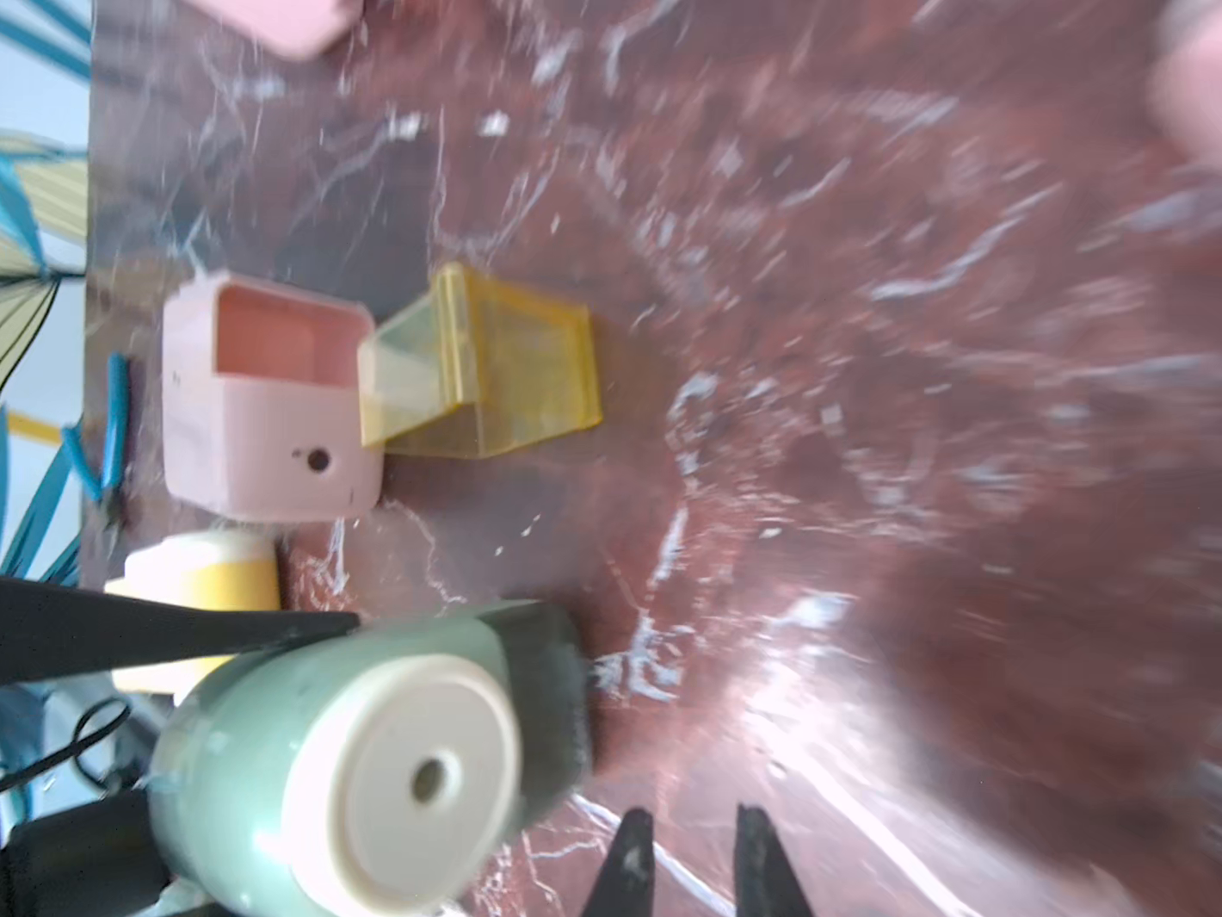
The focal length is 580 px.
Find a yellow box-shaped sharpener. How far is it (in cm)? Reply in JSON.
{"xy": [477, 369], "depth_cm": 14.1}
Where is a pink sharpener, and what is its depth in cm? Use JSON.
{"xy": [265, 452], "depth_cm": 19.8}
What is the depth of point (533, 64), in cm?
19.0
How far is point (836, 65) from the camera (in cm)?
13.8
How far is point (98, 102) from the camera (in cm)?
42.4
